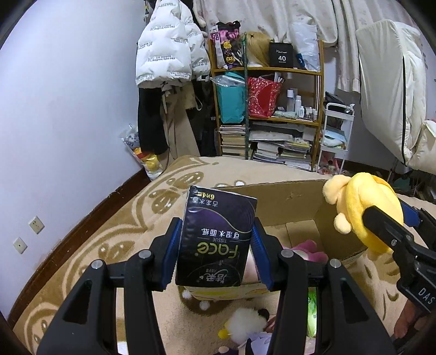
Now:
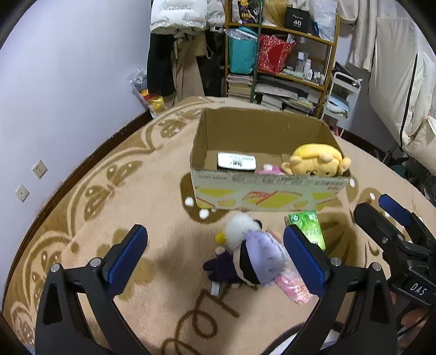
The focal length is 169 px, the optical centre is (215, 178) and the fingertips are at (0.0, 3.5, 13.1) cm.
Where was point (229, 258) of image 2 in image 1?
[234, 353]
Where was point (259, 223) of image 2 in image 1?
[265, 315]
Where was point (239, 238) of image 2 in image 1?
[244, 337]
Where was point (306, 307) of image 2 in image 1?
out of view
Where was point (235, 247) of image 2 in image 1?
[240, 347]
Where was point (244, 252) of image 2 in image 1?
[249, 351]
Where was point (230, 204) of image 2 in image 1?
[233, 297]
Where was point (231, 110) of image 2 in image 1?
[224, 189]
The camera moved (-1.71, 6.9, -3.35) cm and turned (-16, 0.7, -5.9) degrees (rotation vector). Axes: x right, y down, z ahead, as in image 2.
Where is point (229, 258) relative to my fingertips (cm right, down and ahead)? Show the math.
Same point in image 1: (234, 353)
Lens distortion: too large to triangulate
Depth by eye: about 20.3 cm
Right of the camera: about 1.8 cm
Down from the camera: about 10.5 cm
Offset = (right, down, depth) - fingertips = (1.8, 10.5, 20.3) - (0.0, 3.5, 13.1) = (1.8, 7.0, 7.2) cm
Would the fingertips close on that exact spot? no
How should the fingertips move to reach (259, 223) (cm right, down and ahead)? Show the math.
Same point in image 1: (265, 315)
Lens distortion: too large to triangulate
Depth by eye: about 25.2 cm
Right of the camera: about 6.8 cm
Down from the camera: about 7.1 cm
Offset = (right, down, depth) - fingertips = (6.8, 7.1, 25.2) - (0.0, 3.5, 13.1) = (6.8, 3.6, 12.1) cm
Would the fingertips close on that exact spot? no
